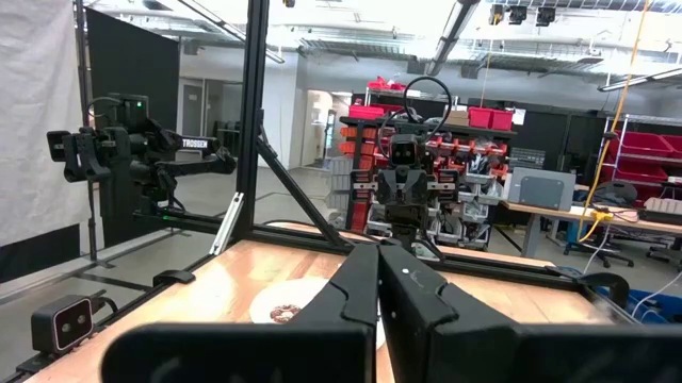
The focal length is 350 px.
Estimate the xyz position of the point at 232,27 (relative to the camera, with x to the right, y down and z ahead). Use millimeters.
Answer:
(-1435, -2178, 4492)

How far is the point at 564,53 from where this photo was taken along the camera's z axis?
4.129 metres

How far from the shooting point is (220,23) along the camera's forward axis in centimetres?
434.5

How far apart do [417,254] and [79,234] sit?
2437mm

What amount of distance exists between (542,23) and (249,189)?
14.026ft

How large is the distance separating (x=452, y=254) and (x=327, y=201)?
2.067 meters

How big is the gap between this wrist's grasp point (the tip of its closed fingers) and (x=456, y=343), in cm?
6.1

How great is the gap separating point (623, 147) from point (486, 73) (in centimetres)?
182.0

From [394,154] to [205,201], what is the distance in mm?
3464

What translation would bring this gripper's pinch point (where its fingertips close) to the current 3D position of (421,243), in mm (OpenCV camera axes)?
(161, 90, 641)

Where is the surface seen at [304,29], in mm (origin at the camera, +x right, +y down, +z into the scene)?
(-518, -2224, 4656)

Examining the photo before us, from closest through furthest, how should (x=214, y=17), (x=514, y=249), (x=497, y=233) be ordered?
(x=514, y=249), (x=497, y=233), (x=214, y=17)

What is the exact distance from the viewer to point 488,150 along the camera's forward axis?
2.080 metres

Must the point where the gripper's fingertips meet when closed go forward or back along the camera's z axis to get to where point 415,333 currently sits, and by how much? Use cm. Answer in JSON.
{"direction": "back", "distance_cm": 4.4}

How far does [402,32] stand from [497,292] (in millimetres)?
4443

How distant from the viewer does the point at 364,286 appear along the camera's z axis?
7.1cm

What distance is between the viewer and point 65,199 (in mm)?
2116

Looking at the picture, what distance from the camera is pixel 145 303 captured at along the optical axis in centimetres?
47.6

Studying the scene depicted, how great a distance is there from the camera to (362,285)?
0.072 m

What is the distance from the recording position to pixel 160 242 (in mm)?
2876

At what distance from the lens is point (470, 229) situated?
7.094 feet

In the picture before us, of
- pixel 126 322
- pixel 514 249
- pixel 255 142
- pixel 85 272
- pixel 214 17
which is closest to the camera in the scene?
pixel 126 322

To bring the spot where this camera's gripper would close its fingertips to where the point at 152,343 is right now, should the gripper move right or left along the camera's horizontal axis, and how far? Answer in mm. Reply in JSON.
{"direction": "left", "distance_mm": 29}

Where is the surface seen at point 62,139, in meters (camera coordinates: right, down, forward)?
(-0.447, -0.085, 0.546)

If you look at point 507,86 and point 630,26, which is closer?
point 630,26

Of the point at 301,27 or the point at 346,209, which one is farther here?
the point at 301,27

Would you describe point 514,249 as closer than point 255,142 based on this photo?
No
